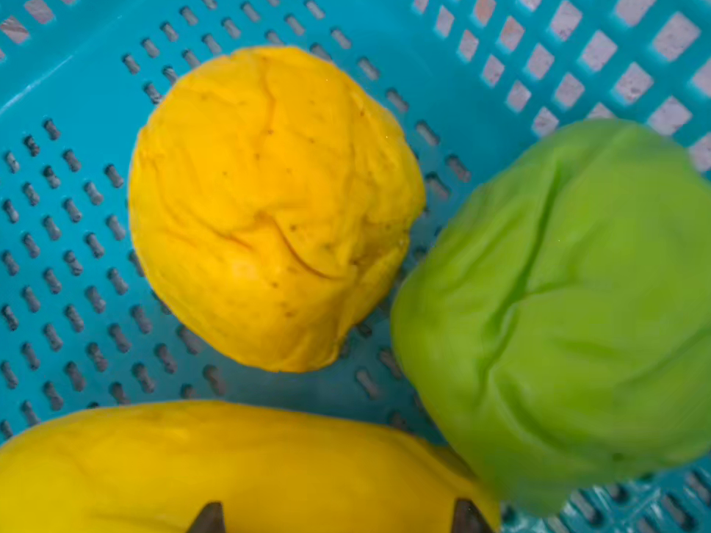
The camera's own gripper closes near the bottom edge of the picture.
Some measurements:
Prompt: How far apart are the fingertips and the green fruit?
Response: 0.062 m

